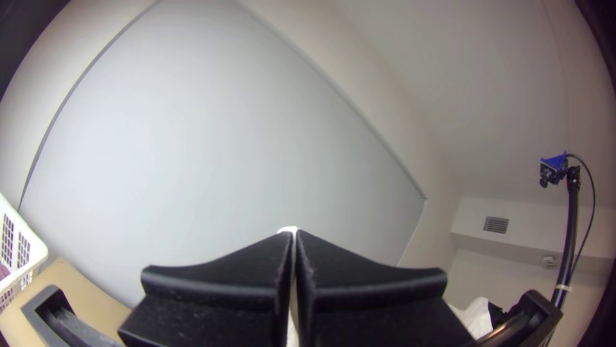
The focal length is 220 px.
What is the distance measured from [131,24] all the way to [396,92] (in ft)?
4.702

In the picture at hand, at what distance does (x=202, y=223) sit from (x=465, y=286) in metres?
2.224

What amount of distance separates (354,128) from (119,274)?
48.12 inches

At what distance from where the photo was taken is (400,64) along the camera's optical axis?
1002 mm

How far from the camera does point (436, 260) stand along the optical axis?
4.659 ft

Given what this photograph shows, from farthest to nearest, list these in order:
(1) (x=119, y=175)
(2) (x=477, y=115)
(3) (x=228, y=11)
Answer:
1. (2) (x=477, y=115)
2. (3) (x=228, y=11)
3. (1) (x=119, y=175)

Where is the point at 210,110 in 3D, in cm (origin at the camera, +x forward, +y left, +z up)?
(75.6, 30.4, 24.8)

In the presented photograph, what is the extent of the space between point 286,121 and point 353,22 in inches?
27.17

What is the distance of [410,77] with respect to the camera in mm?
1034

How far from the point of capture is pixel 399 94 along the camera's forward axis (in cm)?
116.9

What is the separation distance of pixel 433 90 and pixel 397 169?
1.690 feet

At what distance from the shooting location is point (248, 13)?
31.14 inches

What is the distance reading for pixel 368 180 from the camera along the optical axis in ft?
3.504

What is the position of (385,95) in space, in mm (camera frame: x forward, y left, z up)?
(1114, -529, 465)

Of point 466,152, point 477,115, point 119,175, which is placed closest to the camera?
point 119,175

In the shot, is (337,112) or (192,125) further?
(337,112)

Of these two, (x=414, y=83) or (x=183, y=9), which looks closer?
(x=183, y=9)

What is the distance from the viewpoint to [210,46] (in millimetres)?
738

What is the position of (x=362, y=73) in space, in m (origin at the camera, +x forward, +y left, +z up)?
(1.039, -0.369, 0.550)

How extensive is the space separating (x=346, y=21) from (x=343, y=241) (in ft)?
3.759

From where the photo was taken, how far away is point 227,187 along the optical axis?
0.791 metres

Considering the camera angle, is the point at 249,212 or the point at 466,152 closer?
the point at 249,212

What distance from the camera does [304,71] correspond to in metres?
0.910
